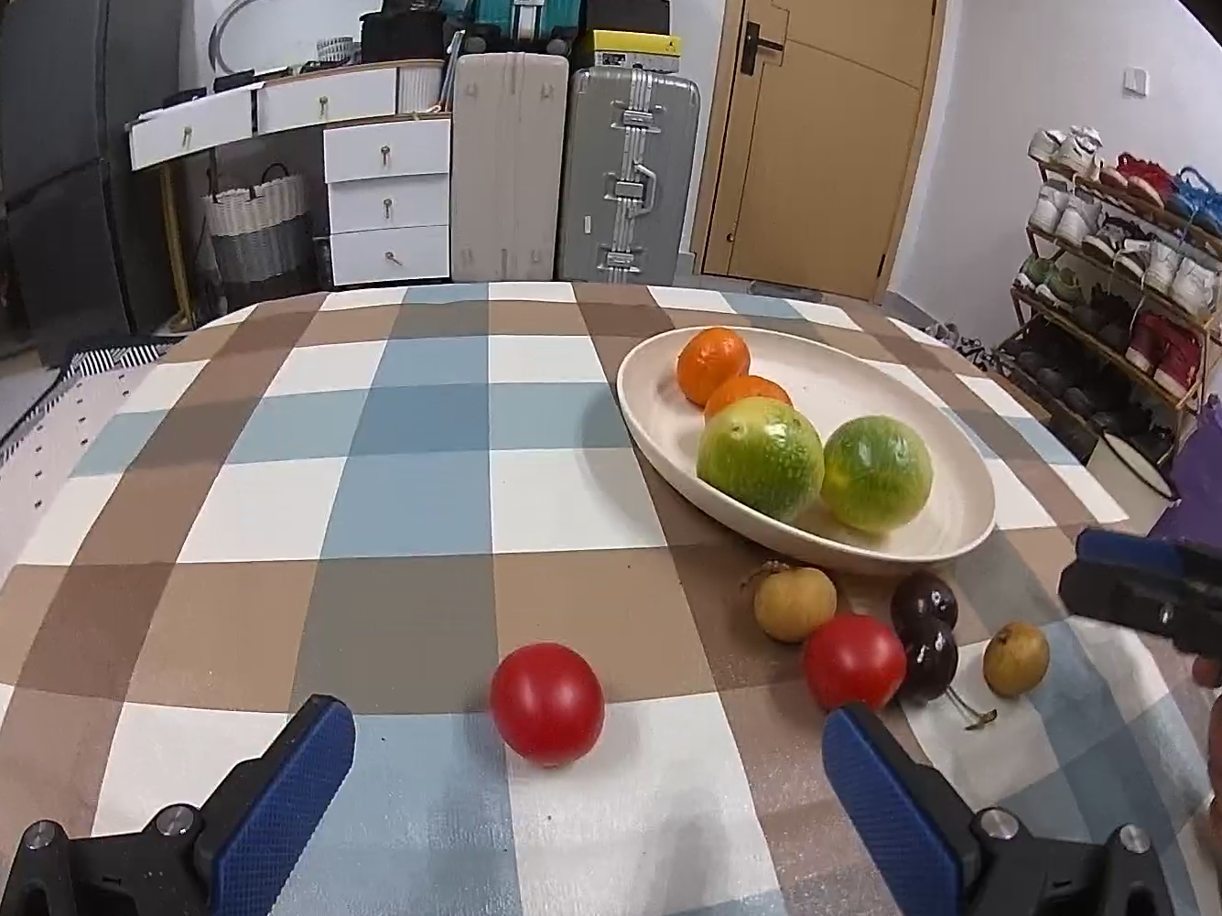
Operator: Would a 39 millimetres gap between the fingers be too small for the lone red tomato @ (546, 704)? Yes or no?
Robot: No.
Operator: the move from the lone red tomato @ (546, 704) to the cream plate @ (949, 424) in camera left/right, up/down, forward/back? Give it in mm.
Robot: 214 to the right, 104 up and 134 forward
